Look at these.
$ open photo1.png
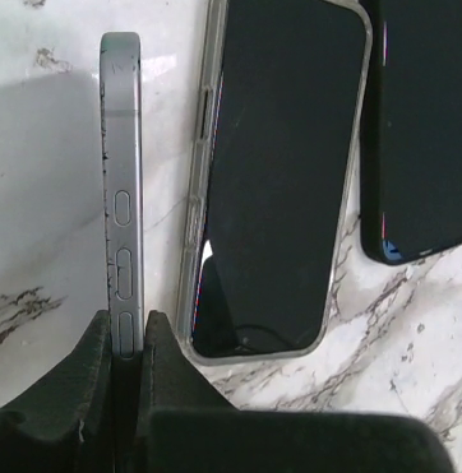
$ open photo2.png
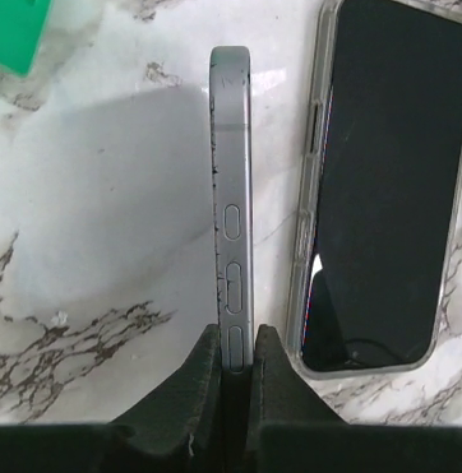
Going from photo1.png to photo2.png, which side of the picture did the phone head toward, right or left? right
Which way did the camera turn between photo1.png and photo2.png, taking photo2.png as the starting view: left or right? right
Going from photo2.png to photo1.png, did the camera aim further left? no
